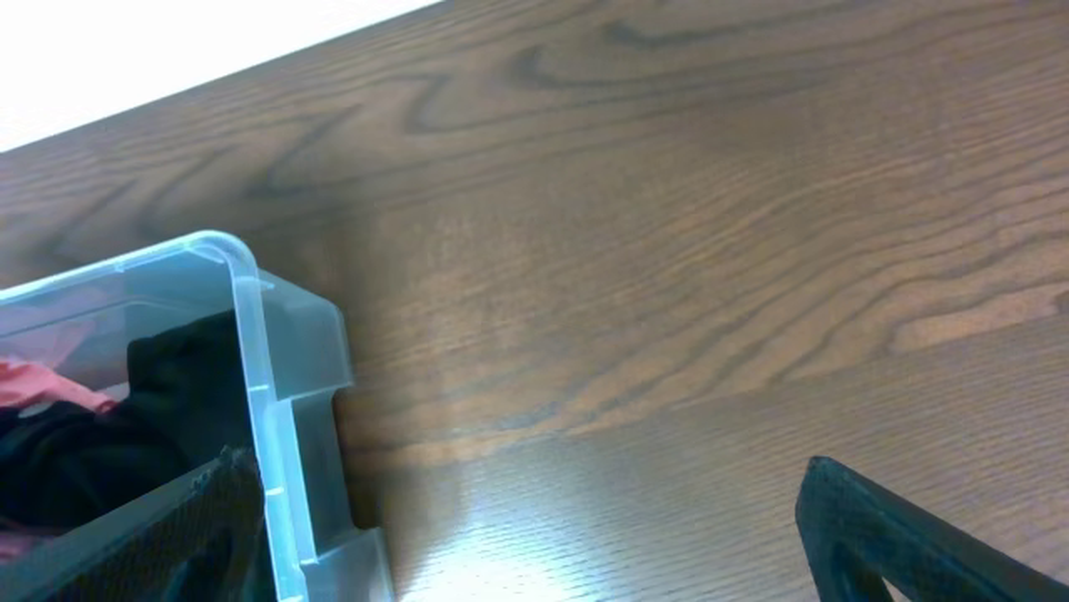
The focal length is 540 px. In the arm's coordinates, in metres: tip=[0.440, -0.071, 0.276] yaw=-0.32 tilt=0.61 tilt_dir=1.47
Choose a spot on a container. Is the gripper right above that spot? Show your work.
Container: at (136, 295)
Spot straight below the gripper: (593, 416)
Gap right in the image ~ -0.262 m
Gap up in the image ~ 0.070 m
Image right, in the arm's axes = (cos(yaw), sin(yaw)) = (cos(-0.32), sin(-0.32)) = (0.949, -0.315)
Image up, in the arm's axes = (-sin(yaw), cos(yaw)) = (0.315, 0.949)
Move = gap right * image right + gap up * image up = -0.262 * (0.949, -0.315) + 0.070 * (0.315, 0.949) = (-0.227, 0.149) m
Target = tip + move = (0.440, -0.071) + (-0.227, 0.149) = (0.213, 0.078) m
Length of the move = sqrt((-0.227)**2 + 0.149**2) = 0.272 m
Lined up (within 0.02 m)? 0.272 >= 0.02, so no
